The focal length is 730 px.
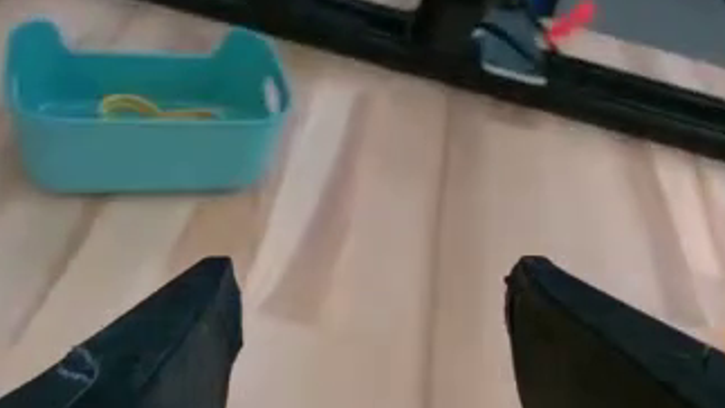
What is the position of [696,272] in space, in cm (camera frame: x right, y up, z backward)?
(21.3, -4.3, -48.3)

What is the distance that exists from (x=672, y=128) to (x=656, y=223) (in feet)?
0.390

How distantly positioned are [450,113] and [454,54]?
5.3 centimetres

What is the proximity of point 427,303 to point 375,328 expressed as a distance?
0.124ft

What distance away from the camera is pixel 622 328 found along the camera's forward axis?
84 millimetres

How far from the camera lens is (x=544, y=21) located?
1.985ft

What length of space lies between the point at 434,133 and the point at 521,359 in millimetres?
435

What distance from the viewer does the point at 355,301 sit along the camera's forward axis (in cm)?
39.1

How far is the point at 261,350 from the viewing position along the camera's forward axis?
35.1cm

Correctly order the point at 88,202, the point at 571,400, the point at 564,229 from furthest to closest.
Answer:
1. the point at 564,229
2. the point at 88,202
3. the point at 571,400

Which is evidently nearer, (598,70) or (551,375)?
(551,375)

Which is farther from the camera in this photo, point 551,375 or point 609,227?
point 609,227

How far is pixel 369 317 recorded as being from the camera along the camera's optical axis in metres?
0.385

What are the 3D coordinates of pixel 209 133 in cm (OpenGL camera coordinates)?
(-8.2, 3.8, -38.5)

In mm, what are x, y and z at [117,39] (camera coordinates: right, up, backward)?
(-182, 122, -526)

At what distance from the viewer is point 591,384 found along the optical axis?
8.4cm

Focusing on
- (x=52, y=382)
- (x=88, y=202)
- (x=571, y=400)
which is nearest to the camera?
(x=52, y=382)

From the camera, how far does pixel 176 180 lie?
1.320 feet

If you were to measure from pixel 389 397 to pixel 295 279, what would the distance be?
0.082m

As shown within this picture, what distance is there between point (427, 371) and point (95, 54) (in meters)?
0.274

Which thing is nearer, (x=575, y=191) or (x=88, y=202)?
(x=88, y=202)

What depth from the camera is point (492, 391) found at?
369 millimetres

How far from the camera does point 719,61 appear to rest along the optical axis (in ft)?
9.527
